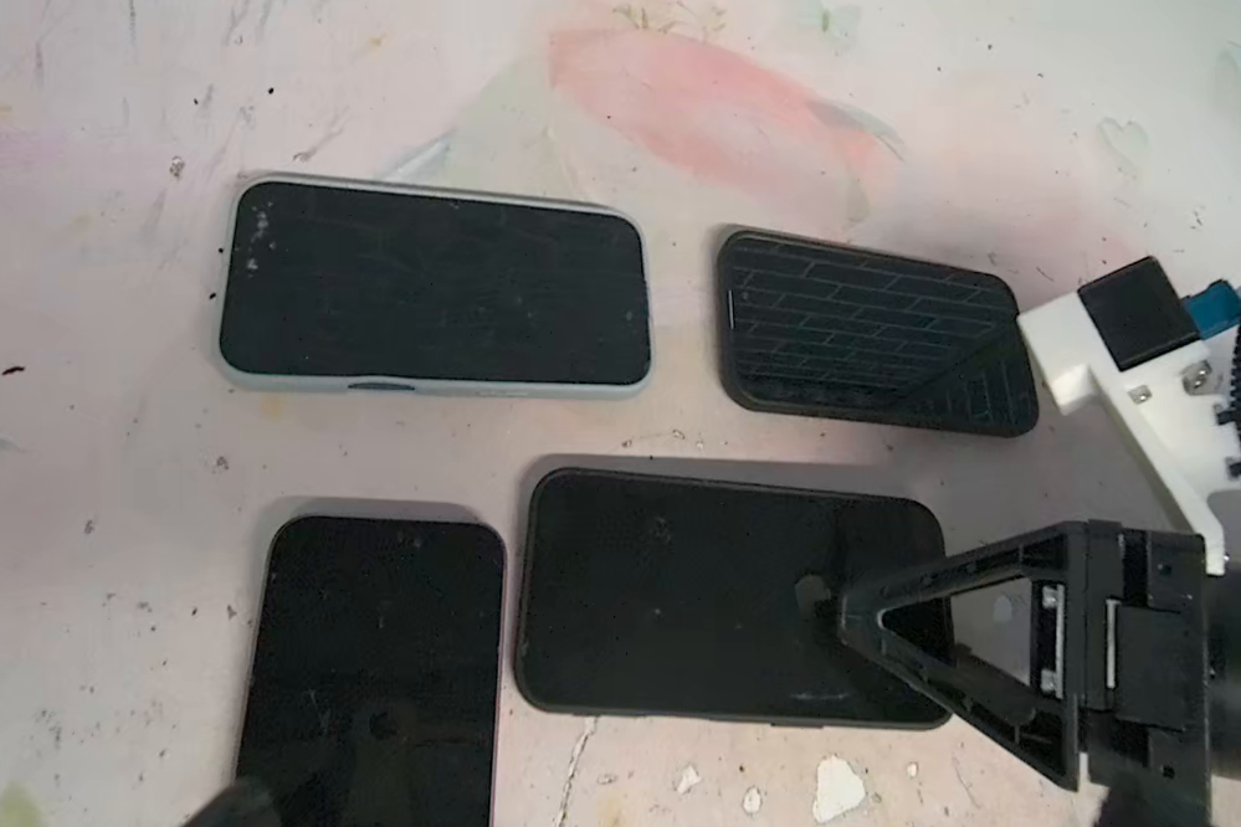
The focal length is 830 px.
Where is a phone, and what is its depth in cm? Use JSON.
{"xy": [386, 288], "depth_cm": 29.7}
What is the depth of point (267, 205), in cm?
29.5
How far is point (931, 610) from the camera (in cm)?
26.0
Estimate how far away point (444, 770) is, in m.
0.249
